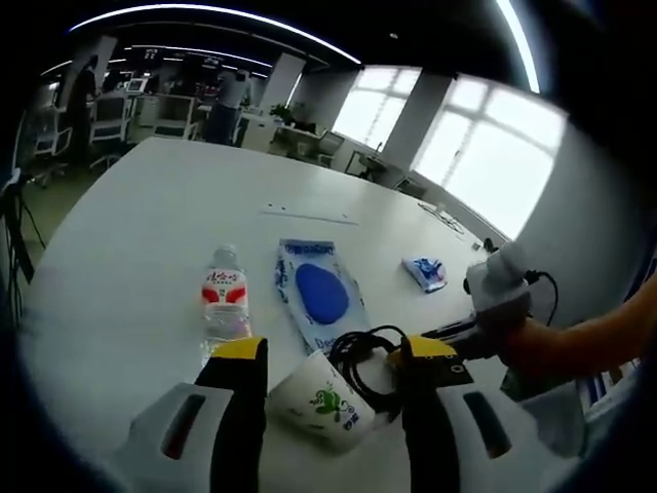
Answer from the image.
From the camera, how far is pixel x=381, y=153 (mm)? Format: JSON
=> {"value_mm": 3249}
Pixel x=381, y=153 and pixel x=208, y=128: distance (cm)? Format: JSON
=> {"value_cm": 260.2}
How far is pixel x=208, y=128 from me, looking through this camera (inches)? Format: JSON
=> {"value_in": 82.3}
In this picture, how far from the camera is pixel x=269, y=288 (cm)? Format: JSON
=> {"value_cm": 28.9}
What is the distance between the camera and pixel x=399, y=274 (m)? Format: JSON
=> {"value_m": 0.478}
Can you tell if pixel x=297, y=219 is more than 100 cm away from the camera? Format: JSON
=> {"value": false}
